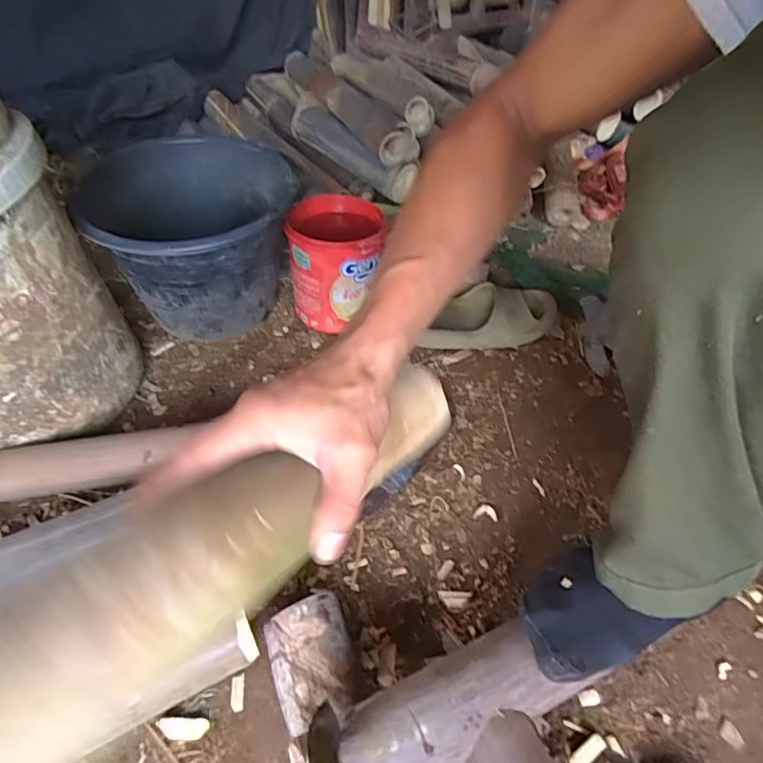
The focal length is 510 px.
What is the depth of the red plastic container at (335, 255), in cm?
77.5
